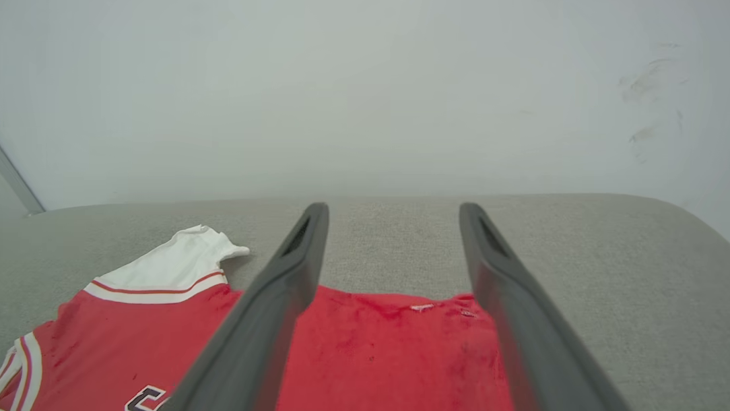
What depth would a depth sensor at the camera report for the red hem at (389, 299) (millimetres)? Reply in plain English.
Answer: About 291 mm from the camera.
Which is the more faraway one, pixel (40, 139) or pixel (500, 78)? Reply in plain English.
Answer: That would be pixel (40, 139).
Give the depth of pixel (351, 32) relative to the camera. Give it in millimetres. Reply in plain English.
Answer: It's about 526 mm away.
What's the straight distance from pixel (78, 122) over to pixel (40, 139) (millimetres)? Reply in plain English.
Answer: Approximately 152 mm.
What's the z-distance of pixel (272, 143) from the camera (millimetres)? Reply in plain English.
Answer: The depth is 661 mm.
What depth would a depth sensor at the camera report for pixel (339, 95) (millimetres)? Reply in plain English.
Answer: Somewhere near 583 mm.
Need depth of pixel (78, 122) from the camera. Give it in millimetres. Reply in plain English.
Answer: It's roughly 738 mm from the lens.
